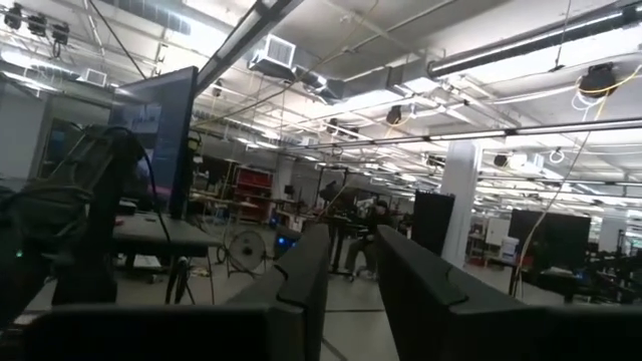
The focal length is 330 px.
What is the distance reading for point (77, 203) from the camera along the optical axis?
1.324 ft

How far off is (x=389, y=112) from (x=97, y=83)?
4.227 m

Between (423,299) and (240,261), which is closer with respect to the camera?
(423,299)

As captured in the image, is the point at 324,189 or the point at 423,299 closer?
the point at 423,299

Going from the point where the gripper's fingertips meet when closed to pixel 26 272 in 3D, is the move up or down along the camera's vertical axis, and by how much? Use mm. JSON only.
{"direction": "down", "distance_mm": 75}

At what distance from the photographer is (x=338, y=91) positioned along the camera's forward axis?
4.539 meters

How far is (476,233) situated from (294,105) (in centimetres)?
342.8

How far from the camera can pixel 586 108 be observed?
3.876 meters

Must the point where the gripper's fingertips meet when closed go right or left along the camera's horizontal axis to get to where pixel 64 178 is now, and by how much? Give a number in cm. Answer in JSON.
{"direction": "left", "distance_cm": 34.1}

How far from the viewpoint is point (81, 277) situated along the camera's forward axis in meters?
0.588

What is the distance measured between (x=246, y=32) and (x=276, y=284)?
3.486 meters

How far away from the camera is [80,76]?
4237 mm

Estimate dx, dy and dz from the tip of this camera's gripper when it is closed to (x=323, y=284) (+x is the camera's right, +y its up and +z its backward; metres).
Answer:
(-0.010, -0.007, 0.027)

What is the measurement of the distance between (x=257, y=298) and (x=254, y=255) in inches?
173.03

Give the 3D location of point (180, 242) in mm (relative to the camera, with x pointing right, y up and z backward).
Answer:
(-473, -200, -1086)

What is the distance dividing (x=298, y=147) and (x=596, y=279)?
165.00 inches

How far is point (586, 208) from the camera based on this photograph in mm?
4854

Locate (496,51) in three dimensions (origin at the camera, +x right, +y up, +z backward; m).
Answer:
(1.562, 1.172, -2.896)

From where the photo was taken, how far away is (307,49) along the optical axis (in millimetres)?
4039

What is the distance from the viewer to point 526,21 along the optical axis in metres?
2.883

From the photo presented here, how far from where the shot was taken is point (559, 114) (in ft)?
13.687

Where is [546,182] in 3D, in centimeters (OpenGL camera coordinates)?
(348.8, 0.7, -502.1)

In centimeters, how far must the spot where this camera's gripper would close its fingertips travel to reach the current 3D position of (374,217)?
495.7

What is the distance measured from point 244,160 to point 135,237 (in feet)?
14.079

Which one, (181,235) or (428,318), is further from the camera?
(181,235)

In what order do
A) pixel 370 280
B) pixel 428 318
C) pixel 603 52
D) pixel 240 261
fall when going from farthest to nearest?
pixel 370 280 > pixel 240 261 > pixel 603 52 > pixel 428 318

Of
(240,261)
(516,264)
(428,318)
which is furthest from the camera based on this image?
(240,261)
